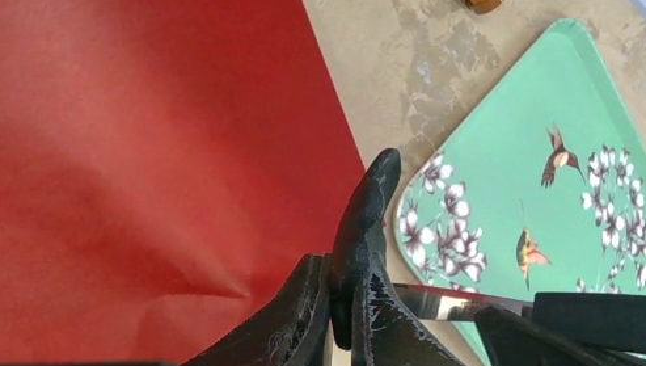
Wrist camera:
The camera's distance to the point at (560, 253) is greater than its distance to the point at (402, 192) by 0.100 m.
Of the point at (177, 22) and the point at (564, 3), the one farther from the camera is the point at (564, 3).
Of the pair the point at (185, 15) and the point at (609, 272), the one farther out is the point at (609, 272).
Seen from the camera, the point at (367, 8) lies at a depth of 0.433 m.
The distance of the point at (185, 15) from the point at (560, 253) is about 0.427 m.
